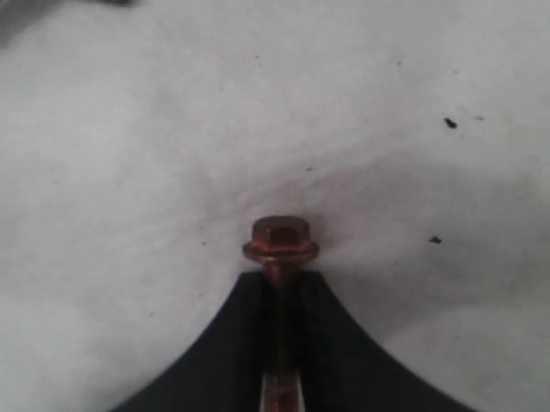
am i right that pixel 317,375 is further from camera than the copper bolt @ 280,241 Nope
am i right that pixel 332,355 is further from camera than pixel 467,388 Nope
Please determine how far apart pixel 467,388 and the copper bolt @ 280,241 are. Tell me briefly. Straight-line distance, pixel 467,388 to the copper bolt @ 280,241: 0.086 m.
